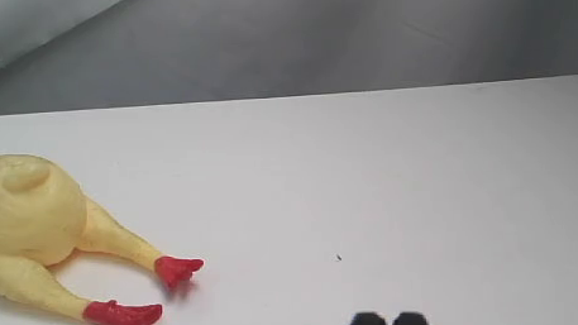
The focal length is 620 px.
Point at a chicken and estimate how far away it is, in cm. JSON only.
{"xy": [37, 216], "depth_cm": 40.4}
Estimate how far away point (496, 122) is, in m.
0.603
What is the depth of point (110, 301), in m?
0.385
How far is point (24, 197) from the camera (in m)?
0.398
